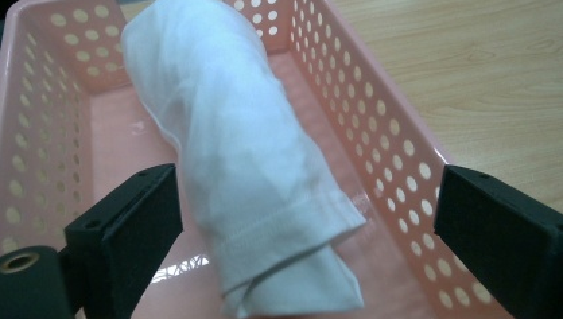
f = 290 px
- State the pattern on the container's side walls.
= Rows of small rounded holes
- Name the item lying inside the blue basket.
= The basket is pink rather than blue, and a folded white cloth lies inside it.
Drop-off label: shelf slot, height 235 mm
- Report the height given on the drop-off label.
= The drop-off label gives a height of 235 mm.
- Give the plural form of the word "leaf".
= The plural of "leaf" is "leaves".
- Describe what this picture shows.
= A folded white cloth lies in a pink plastic container on a light wooden surface, with dark gripper jaws at the left and right edges.
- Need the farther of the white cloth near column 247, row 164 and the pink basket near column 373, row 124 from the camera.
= pink basket
